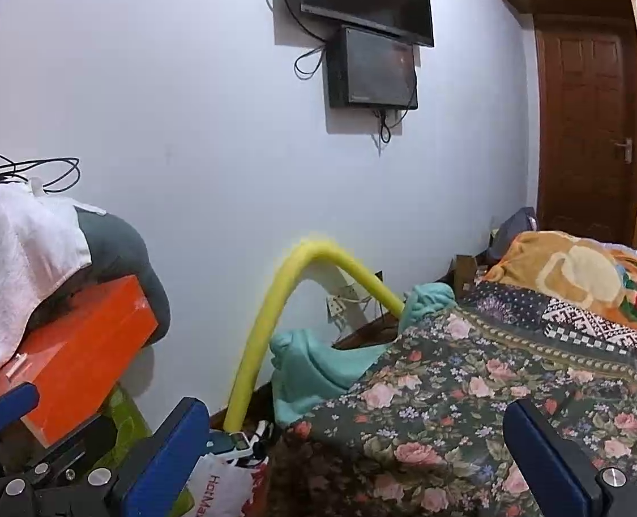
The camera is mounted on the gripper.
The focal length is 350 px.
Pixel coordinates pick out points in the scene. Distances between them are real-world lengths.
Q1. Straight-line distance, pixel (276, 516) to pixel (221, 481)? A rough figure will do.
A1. 243 millimeters

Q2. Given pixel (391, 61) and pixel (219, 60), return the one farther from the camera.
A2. pixel (391, 61)

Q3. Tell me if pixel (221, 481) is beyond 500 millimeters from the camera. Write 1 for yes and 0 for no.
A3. 1

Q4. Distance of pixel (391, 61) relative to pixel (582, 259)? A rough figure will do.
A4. 931 millimeters

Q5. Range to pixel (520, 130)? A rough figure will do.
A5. 2290 millimeters

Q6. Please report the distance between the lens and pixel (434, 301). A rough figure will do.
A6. 948 millimeters

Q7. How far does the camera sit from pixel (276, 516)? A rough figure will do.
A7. 521 millimeters

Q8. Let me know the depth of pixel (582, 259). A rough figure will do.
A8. 694 millimeters

